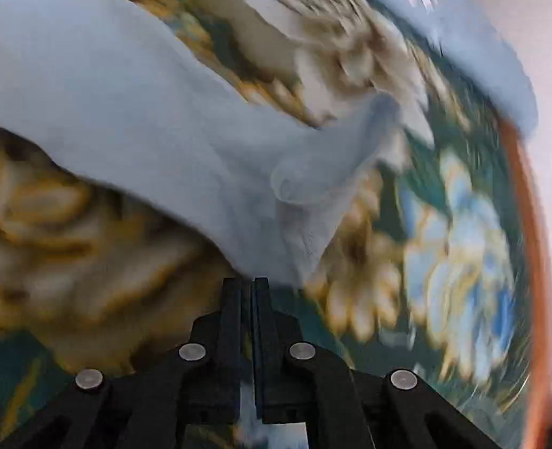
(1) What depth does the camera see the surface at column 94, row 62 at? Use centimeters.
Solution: 10.9cm
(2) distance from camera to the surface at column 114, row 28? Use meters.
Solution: 0.115m
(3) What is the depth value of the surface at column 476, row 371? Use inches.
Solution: 8.0in
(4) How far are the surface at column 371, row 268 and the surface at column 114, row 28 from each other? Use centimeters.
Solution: 17.4cm
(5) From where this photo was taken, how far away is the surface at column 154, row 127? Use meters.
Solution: 0.121m
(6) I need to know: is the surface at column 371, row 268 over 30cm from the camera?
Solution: no
